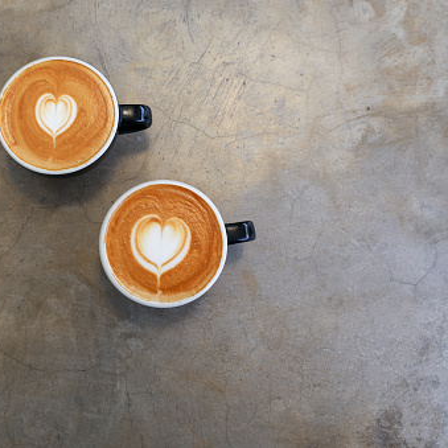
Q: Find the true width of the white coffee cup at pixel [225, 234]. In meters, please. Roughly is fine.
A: 0.10 meters wide.
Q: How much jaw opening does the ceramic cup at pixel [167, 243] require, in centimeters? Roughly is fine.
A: Around 10 centimeters, I'd say.
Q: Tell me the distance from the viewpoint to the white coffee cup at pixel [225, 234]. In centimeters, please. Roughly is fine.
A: Depth: 46 centimeters.
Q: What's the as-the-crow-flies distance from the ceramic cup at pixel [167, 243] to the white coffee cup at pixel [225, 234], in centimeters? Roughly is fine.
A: I get 4 centimeters.
